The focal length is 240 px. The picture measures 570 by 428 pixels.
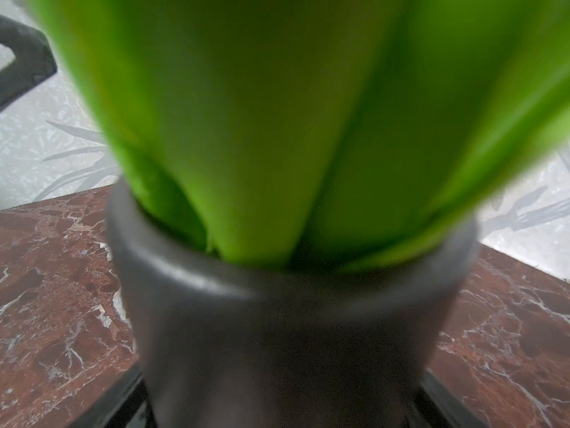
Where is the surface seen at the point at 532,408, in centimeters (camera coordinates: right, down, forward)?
(21.2, 15.7, 21.5)

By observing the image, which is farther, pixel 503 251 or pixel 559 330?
pixel 503 251

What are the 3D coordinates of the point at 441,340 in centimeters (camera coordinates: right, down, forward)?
(16.5, 12.5, 26.1)

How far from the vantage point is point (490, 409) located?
0.695ft

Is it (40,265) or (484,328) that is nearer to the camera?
(484,328)

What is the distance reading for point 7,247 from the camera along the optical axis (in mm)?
321

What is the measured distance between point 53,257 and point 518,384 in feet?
1.79

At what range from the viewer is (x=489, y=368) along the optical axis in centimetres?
24.1

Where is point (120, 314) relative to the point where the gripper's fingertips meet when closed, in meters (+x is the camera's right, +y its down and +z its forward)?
(-0.174, 0.052, 0.160)

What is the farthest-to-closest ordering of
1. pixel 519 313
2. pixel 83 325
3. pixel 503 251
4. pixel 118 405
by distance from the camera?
pixel 503 251, pixel 519 313, pixel 83 325, pixel 118 405

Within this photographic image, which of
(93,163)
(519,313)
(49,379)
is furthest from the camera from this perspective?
(93,163)

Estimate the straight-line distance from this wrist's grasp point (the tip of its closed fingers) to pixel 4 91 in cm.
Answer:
16.2

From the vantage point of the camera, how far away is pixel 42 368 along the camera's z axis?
20.5cm

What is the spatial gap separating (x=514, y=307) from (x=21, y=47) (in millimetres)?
474

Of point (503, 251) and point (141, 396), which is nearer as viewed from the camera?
point (141, 396)

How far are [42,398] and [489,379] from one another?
39.4 centimetres

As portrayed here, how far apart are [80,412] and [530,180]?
1.962 ft

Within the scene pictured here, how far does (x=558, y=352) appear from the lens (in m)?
0.26

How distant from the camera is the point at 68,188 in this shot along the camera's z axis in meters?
0.51

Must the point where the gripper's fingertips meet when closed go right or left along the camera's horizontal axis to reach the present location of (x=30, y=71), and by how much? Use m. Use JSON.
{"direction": "left", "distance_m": 0.109}

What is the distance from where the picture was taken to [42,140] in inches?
17.76

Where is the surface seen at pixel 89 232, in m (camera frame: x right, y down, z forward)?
(-0.303, 0.027, 0.357)

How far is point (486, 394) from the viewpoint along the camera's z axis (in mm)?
221

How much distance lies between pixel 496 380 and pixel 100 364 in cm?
36.7

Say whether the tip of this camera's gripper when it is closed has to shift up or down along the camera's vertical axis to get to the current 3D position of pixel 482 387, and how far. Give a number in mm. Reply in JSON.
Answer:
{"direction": "down", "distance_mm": 96}

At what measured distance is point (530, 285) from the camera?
13.29 inches
